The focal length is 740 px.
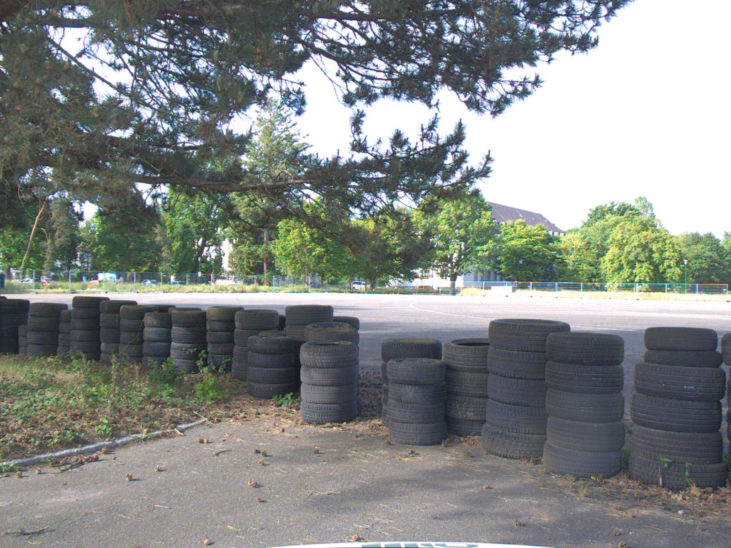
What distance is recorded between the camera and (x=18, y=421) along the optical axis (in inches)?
259

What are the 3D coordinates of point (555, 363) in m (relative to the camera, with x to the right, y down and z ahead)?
(1.59, 0.71, 6.15)

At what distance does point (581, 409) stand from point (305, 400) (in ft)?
10.6

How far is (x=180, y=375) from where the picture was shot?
990cm

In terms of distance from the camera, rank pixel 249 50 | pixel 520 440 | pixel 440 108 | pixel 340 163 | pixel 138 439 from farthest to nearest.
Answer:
pixel 340 163
pixel 440 108
pixel 138 439
pixel 520 440
pixel 249 50

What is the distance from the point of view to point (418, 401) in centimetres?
692

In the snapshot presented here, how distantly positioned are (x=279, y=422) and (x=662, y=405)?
4096 mm

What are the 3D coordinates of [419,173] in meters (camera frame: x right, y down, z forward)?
(0.85, -1.51, 11.59)

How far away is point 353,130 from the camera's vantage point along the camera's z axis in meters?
10.6

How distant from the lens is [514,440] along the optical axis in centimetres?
647

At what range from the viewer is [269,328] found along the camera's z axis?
10972 millimetres

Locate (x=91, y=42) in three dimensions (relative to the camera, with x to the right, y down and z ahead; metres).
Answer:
(-1.36, -1.10, 3.69)

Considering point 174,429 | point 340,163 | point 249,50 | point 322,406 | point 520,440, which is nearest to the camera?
point 249,50

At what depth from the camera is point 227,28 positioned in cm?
394

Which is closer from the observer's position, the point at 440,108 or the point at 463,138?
the point at 440,108

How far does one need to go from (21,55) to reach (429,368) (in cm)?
415

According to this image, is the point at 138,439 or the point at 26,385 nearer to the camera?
the point at 138,439

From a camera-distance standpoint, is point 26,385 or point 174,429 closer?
point 174,429

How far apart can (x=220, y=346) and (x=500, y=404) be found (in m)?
5.78

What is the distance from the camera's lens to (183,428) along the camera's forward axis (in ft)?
24.8

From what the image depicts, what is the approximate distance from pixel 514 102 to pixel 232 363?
18.1ft

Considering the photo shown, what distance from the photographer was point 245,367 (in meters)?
10.9

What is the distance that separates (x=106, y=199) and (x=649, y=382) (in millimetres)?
4626
